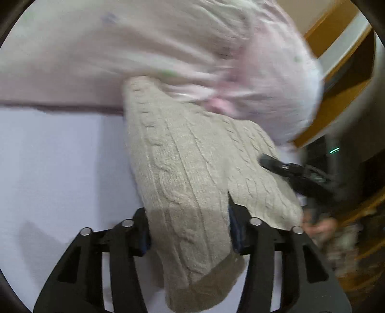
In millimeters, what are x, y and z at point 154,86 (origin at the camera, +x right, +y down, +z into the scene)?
(-45, -90, 163)

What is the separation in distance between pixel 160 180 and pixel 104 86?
0.157m

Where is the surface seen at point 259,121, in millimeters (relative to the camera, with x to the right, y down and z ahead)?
(180, -100, 354)

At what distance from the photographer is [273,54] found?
0.242 m

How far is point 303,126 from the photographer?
42.6 cm

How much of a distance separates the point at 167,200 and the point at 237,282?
0.573ft

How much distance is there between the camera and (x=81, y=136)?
15.2 centimetres

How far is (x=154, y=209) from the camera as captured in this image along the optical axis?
0.089 metres

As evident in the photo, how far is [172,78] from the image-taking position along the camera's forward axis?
0.191 m

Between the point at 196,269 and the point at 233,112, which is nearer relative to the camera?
the point at 196,269

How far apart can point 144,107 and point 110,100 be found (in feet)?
0.317

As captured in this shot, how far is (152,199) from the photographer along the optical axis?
0.303ft

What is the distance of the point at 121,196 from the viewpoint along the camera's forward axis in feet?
0.478

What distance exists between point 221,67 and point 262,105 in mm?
155

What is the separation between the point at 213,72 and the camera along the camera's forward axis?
22.3 centimetres

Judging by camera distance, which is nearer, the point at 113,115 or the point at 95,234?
the point at 95,234

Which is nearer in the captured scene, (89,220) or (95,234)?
(95,234)

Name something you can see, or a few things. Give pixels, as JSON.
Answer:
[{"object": "white bed sheet", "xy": [60, 156]}, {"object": "folded beige cable-knit sweater", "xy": [192, 164]}]
